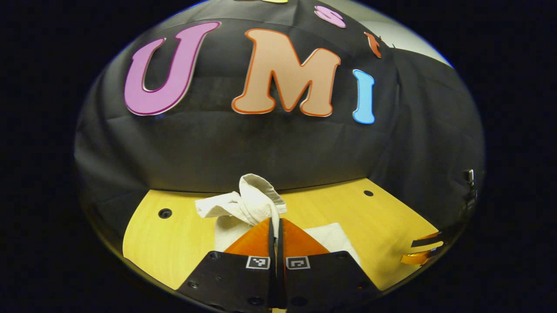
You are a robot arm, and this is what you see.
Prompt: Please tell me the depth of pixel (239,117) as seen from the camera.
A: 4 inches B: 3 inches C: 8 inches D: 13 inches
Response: D

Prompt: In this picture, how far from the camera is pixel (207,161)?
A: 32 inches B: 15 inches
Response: B

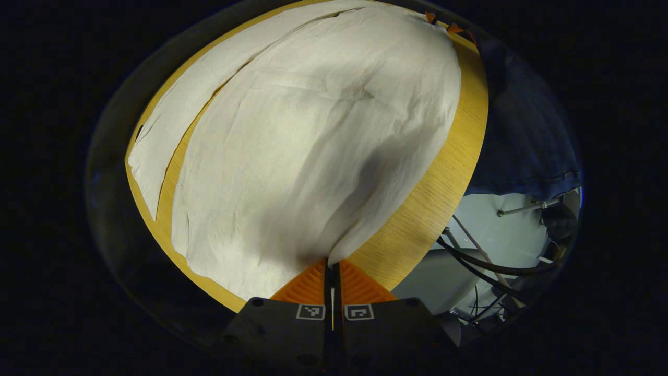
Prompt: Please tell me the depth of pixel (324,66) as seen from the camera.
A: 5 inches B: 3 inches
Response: A

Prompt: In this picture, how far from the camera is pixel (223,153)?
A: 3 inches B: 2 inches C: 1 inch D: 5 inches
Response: D

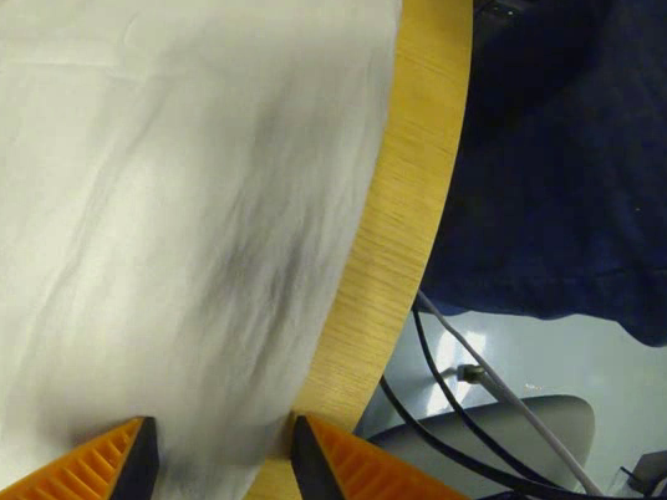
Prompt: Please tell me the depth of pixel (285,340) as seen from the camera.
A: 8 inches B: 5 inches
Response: B

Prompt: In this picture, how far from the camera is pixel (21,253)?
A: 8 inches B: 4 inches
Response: B

